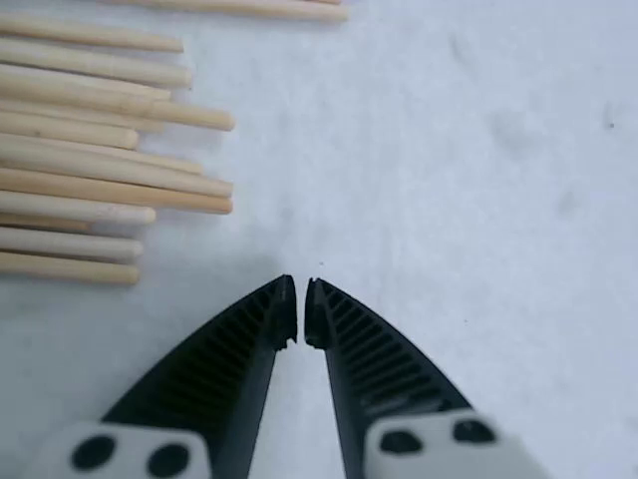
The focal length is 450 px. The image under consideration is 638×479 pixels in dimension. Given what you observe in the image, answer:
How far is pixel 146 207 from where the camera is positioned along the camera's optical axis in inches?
5.59

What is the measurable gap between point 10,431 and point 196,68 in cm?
13.1

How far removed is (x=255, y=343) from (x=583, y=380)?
0.512 ft

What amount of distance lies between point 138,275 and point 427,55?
0.139 metres

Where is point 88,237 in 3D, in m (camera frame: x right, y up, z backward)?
(-0.074, 0.001, -0.139)

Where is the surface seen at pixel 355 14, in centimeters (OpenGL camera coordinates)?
(1.1, 8.8, -17.6)

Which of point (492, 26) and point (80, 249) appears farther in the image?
point (492, 26)

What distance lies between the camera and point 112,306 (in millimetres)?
146

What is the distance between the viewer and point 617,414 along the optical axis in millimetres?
193

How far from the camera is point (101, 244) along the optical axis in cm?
13.8

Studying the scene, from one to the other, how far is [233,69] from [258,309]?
92 millimetres

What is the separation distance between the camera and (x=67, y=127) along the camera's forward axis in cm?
13.7

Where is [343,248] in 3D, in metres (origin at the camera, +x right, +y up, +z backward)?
(0.006, -0.003, -0.168)

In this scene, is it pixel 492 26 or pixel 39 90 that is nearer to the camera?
pixel 39 90

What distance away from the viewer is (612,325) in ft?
0.642

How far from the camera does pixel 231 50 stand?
162mm

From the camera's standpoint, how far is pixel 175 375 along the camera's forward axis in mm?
91

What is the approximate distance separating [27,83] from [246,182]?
7.1 cm

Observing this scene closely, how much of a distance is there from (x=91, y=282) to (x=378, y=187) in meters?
0.105

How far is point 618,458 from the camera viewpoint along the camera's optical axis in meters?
0.191

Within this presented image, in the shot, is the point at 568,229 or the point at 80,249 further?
the point at 568,229
